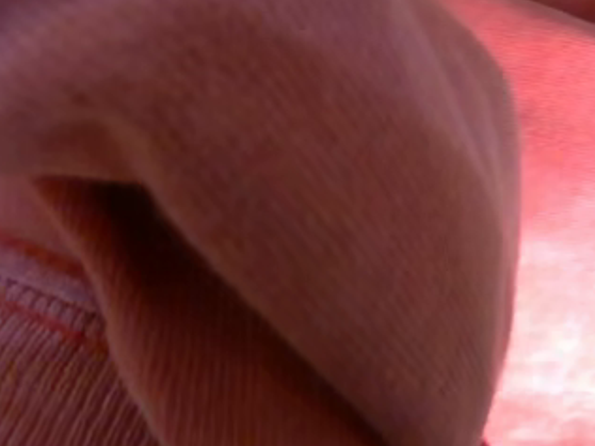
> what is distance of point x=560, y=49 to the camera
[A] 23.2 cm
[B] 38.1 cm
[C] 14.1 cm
C
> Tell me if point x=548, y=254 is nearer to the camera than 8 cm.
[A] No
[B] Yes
A
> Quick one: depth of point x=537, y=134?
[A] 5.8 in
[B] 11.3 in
A
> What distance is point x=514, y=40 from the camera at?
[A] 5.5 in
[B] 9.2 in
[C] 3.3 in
A
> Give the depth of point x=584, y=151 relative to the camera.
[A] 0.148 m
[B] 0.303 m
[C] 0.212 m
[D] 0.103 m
A
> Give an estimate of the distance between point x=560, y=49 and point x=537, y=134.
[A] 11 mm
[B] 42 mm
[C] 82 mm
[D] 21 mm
D
